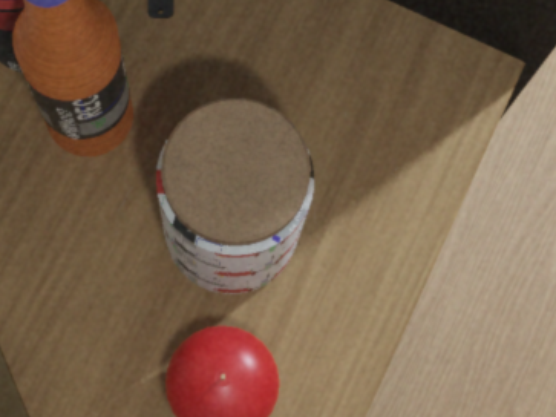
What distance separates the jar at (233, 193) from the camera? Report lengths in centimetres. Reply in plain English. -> The jar at (233, 193) sits about 62.8 centimeters away.
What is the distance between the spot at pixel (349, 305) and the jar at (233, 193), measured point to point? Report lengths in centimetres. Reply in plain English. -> About 17.4 centimeters apart.
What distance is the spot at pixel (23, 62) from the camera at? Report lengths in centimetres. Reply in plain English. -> About 64.7 centimeters.
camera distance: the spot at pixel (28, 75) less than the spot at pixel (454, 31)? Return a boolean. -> true
